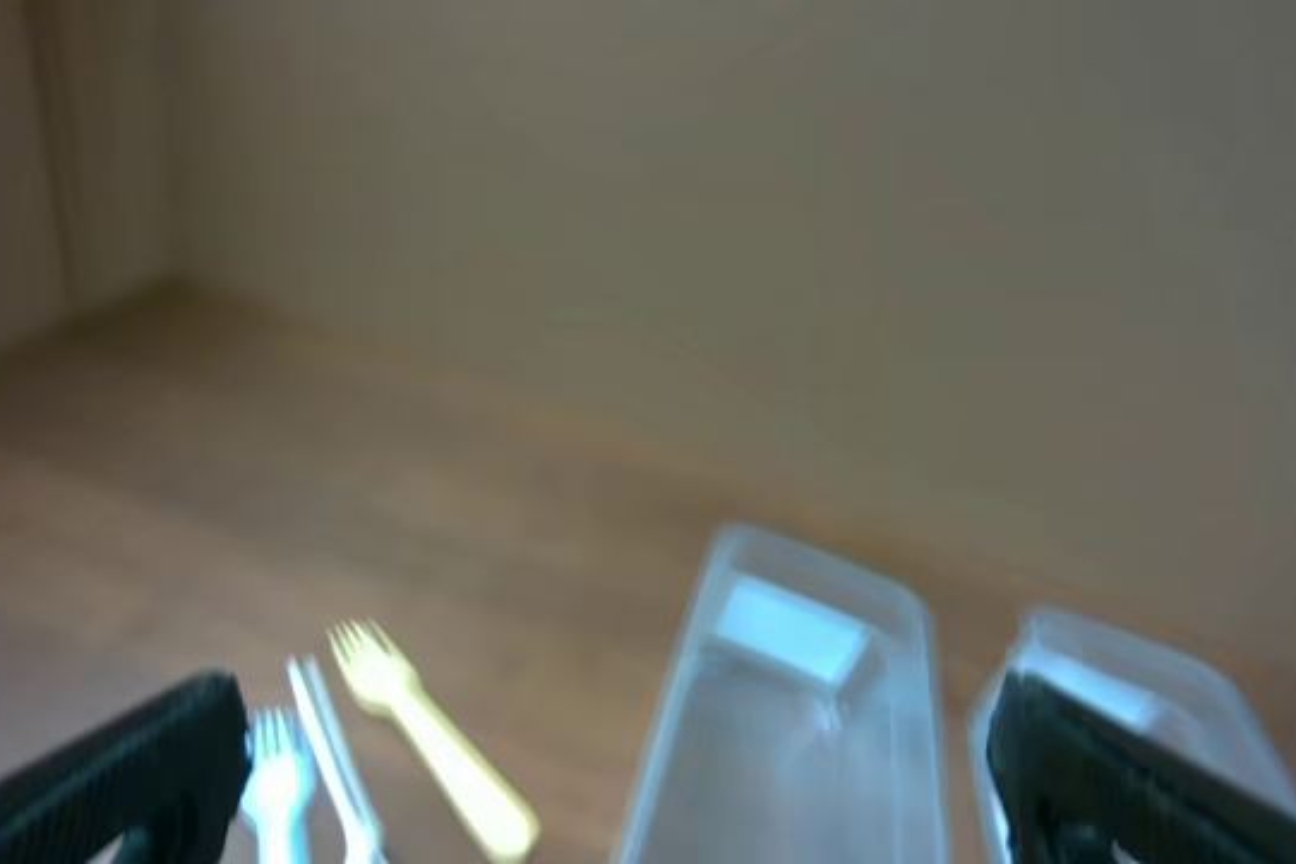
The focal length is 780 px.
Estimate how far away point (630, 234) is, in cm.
63.0
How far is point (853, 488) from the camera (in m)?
0.700
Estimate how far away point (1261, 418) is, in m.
0.584
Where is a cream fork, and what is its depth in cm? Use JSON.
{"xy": [495, 814], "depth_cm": 39.3}
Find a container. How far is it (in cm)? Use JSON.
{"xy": [790, 776], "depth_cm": 46.2}
